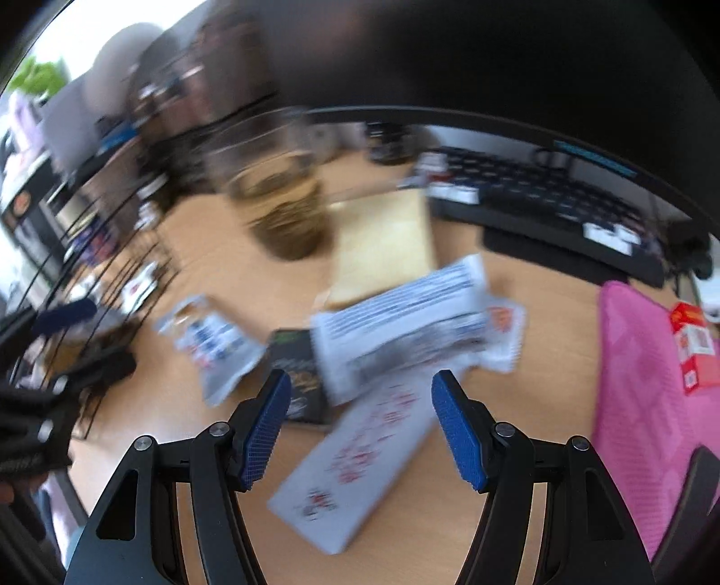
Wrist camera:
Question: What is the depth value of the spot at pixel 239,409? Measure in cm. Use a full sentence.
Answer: Looking through the camera, the spot at pixel 239,409 is about 8.6 centimetres away.

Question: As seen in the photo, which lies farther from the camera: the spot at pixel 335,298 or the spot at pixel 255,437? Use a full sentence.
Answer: Of the spot at pixel 335,298 and the spot at pixel 255,437, the more remote from the camera is the spot at pixel 335,298.

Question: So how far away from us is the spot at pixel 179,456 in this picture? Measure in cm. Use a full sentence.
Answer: The spot at pixel 179,456 lies at roughly 6.1 centimetres from the camera.

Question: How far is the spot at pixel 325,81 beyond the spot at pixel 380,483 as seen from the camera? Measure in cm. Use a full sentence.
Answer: From the camera, the spot at pixel 325,81 is more distant than the spot at pixel 380,483 by 5.0 centimetres.

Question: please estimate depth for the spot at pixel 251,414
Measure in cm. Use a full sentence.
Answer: From where the picture was taken, the spot at pixel 251,414 is about 8.3 centimetres away.

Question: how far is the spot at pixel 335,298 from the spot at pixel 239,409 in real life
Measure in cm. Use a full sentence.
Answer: The straight-line distance between the spot at pixel 239,409 and the spot at pixel 335,298 is 11.9 centimetres.

